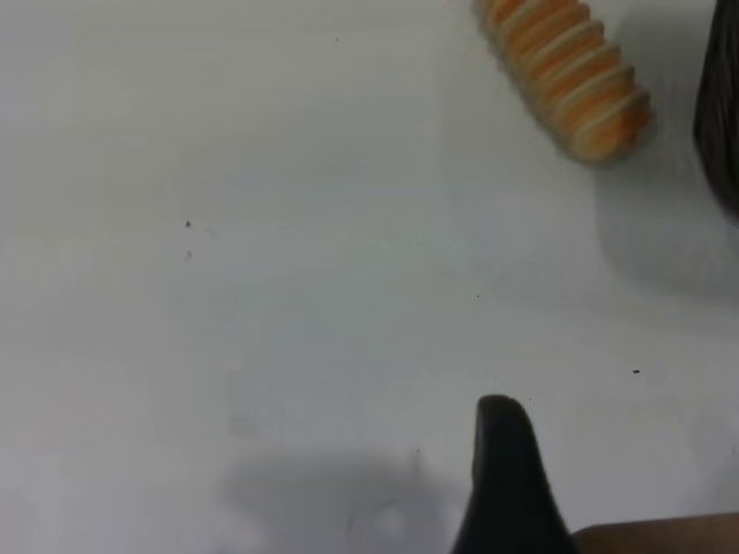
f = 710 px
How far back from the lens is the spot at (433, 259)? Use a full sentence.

The estimated depth of the spot at (433, 259) from the camera is 44.8 centimetres.

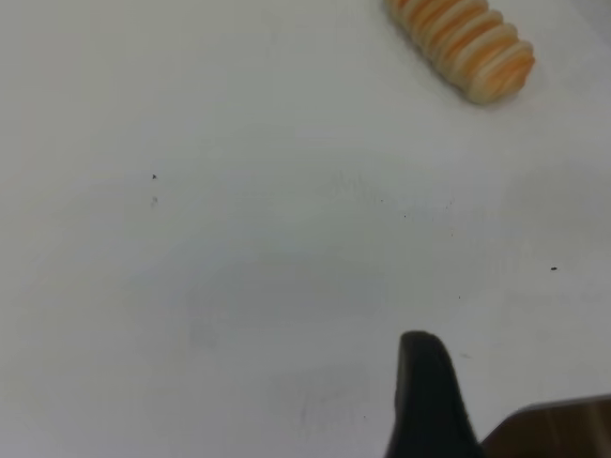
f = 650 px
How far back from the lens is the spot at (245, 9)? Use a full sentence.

The estimated depth of the spot at (245, 9) from the camera is 56.4 centimetres.

